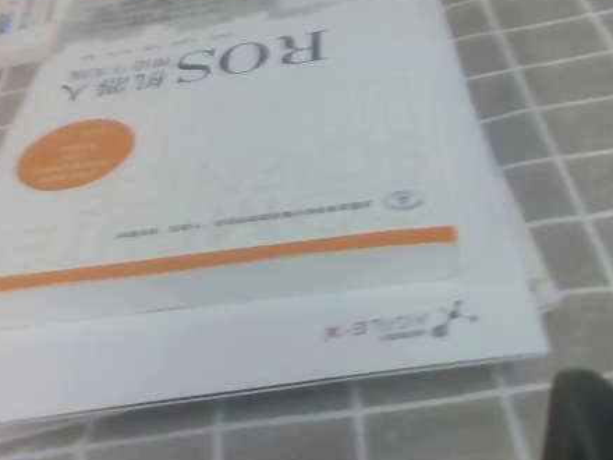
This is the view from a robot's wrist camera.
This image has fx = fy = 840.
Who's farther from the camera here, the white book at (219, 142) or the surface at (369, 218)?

the white book at (219, 142)

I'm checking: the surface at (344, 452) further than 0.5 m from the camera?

nope

